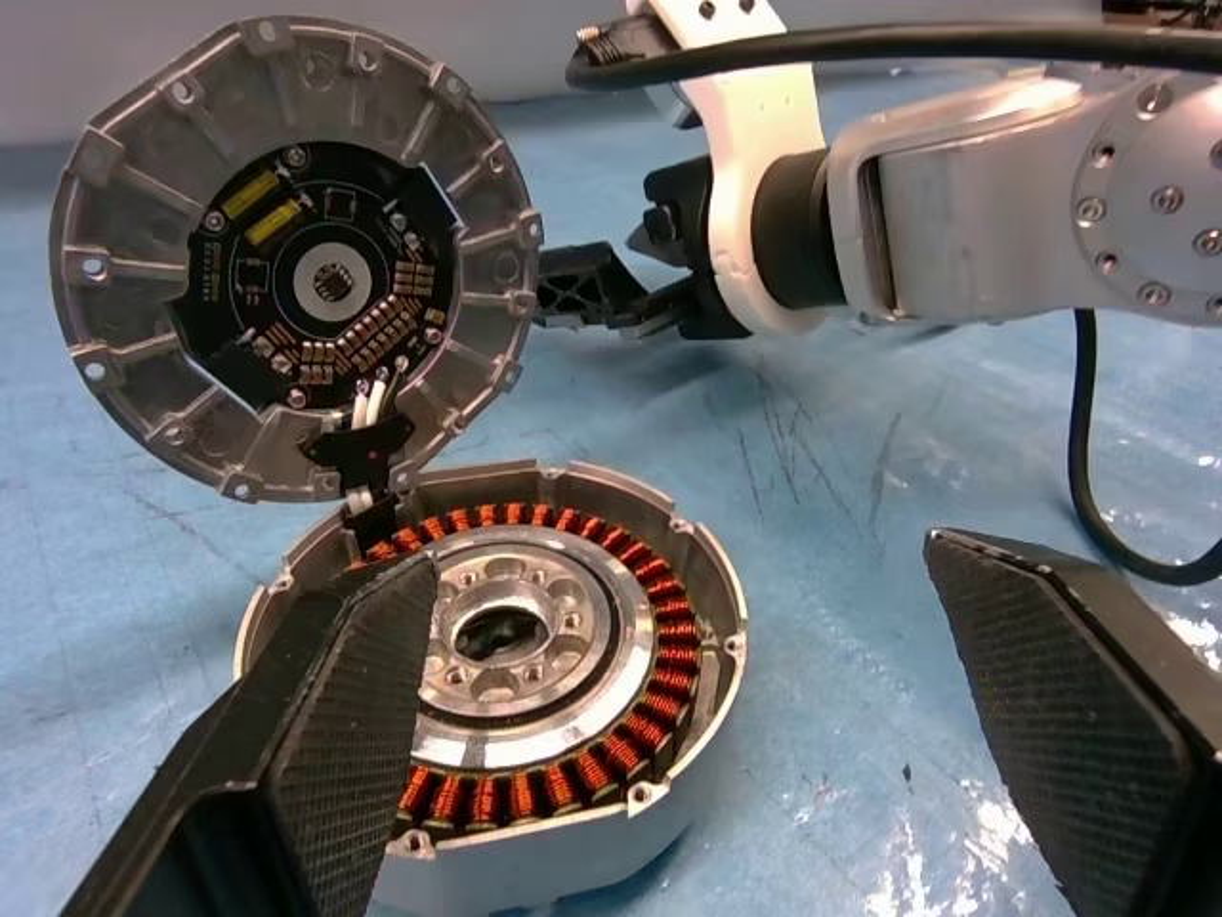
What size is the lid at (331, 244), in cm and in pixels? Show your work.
Real span: about 8.8 cm
Endpoints: (104, 404), (495, 130)
Span in the image = sqrt((495 - 104)^2 + (404 - 130)^2) = 477 px
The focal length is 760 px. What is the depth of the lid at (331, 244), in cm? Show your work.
Distance = focal length * real span / span in the image = 760 * 8.8 / 477 = 14.0 cm
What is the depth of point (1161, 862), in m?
0.06
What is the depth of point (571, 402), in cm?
25.9
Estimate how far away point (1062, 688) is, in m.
0.07
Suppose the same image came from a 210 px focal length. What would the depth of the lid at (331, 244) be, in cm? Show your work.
Distance = focal length * real span / span in the image = 210 * 8.8 / 477 = 3.9 cm
